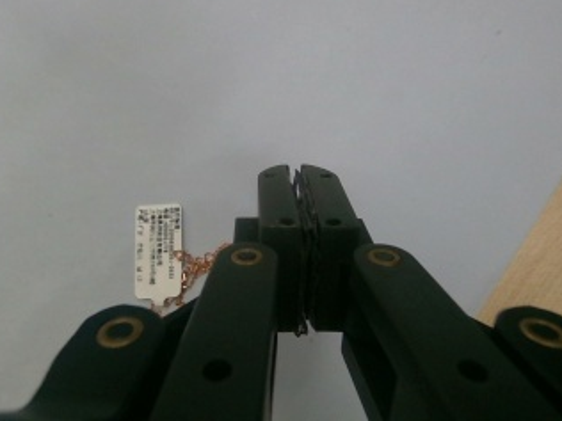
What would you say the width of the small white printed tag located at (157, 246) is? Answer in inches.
Around 0.5 in
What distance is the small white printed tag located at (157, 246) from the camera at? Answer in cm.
Around 12.7 cm
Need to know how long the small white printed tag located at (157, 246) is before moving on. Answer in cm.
Around 3.3 cm
